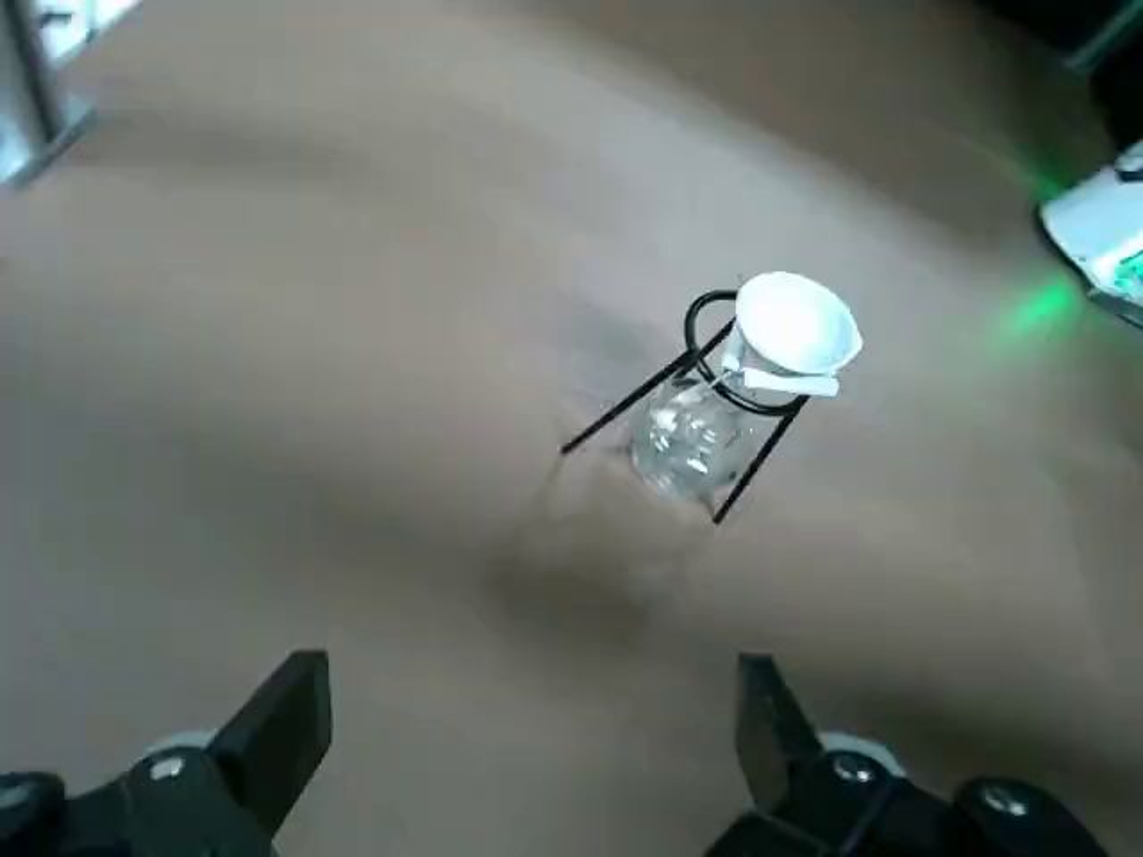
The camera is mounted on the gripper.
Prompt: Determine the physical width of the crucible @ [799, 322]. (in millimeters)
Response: It's about 66 mm across.

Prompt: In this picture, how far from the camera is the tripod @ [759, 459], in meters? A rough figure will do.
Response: Around 0.42 m.

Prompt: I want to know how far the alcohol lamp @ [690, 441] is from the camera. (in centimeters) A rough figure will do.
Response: Close to 46 cm.

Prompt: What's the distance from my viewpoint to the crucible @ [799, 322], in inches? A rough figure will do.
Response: Looks like 14 in.

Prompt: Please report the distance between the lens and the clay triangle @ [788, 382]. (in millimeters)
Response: Close to 361 mm.

